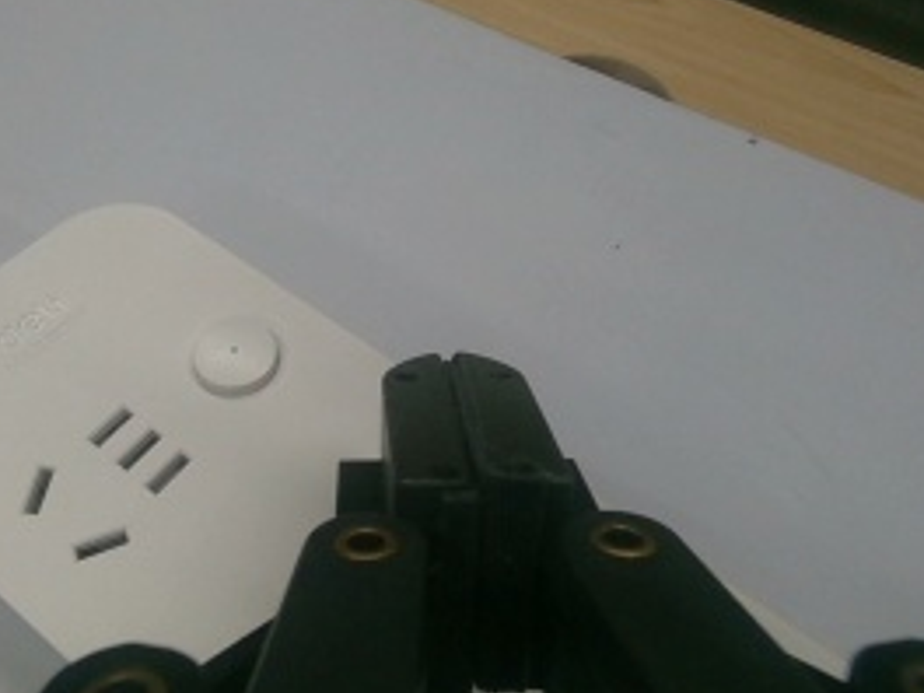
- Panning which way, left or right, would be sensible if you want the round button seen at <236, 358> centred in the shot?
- Left
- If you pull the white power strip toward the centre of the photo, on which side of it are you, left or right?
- Right
